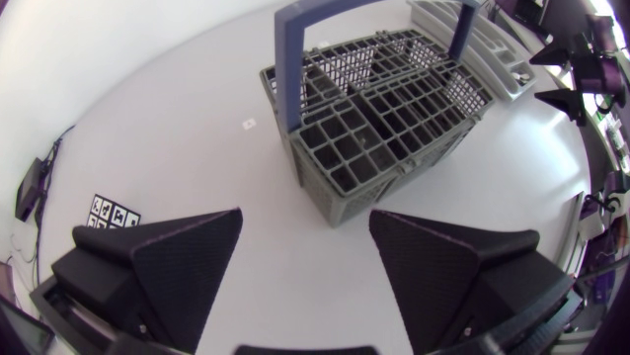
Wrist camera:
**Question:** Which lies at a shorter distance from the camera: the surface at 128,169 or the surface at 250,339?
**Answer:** the surface at 250,339

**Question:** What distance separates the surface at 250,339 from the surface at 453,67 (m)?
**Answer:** About 0.384 metres, straight-line.

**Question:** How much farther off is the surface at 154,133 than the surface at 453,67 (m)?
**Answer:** About 0.120 metres.

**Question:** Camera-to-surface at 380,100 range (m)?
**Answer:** Maybe 0.176 metres.

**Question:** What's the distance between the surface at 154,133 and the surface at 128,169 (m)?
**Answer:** It comes to 0.080 metres.

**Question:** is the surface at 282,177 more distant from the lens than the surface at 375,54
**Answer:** Yes.

